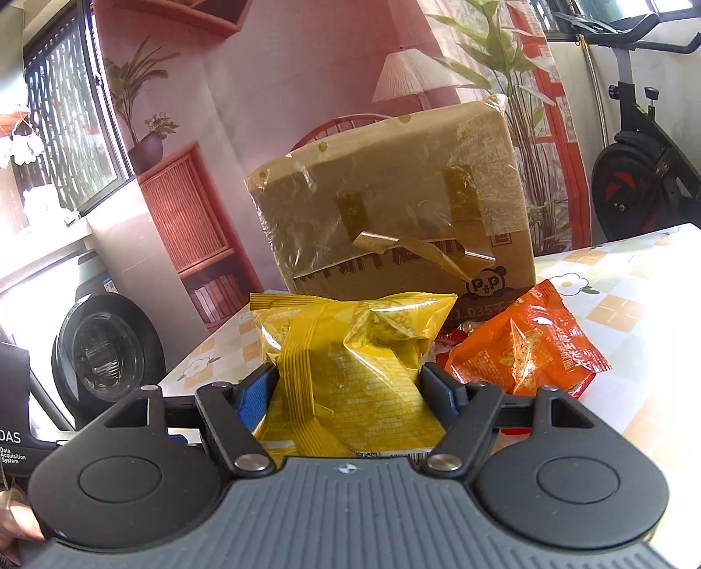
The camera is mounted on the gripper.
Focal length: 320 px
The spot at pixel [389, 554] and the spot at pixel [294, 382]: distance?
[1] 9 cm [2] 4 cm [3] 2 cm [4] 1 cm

1

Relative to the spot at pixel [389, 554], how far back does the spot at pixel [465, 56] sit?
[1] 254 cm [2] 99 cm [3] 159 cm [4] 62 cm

4

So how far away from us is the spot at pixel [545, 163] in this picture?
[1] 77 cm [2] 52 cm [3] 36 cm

1

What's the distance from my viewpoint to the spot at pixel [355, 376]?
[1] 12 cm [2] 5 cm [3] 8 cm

1

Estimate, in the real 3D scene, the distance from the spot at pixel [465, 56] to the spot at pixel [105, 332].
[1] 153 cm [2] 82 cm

1

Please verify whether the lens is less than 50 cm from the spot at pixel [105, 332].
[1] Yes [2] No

2

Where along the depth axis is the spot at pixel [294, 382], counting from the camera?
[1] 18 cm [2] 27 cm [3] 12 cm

3

